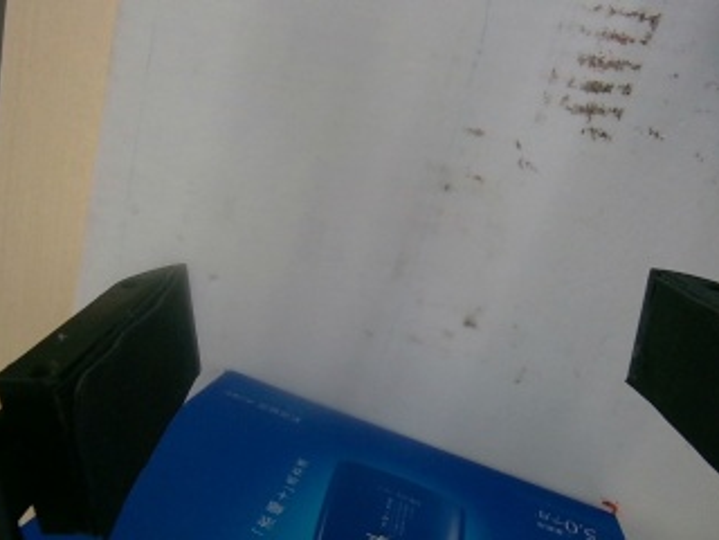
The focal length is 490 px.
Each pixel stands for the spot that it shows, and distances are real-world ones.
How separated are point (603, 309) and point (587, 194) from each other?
61 mm

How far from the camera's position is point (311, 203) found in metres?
0.278

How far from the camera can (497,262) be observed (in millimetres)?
263

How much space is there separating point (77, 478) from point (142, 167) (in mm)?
267

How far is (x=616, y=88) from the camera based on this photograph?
236 millimetres

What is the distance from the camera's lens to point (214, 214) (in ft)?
0.957

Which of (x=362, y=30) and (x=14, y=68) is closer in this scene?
(x=362, y=30)

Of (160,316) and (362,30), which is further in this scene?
(362,30)

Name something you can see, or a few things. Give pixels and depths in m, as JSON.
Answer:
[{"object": "carton", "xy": [360, 478], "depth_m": 0.240}]

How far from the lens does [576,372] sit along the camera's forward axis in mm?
266

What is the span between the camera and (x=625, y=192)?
0.244 meters

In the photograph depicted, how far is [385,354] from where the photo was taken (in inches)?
11.27

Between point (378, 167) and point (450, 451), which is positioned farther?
point (450, 451)

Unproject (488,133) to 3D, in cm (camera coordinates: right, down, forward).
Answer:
(6.7, -7.0, 25.2)

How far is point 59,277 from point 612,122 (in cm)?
36.4

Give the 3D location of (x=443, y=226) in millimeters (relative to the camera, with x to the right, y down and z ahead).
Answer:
(46, -24, 265)

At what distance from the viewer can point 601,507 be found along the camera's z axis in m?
0.278

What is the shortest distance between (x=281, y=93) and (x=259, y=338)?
5.69 inches
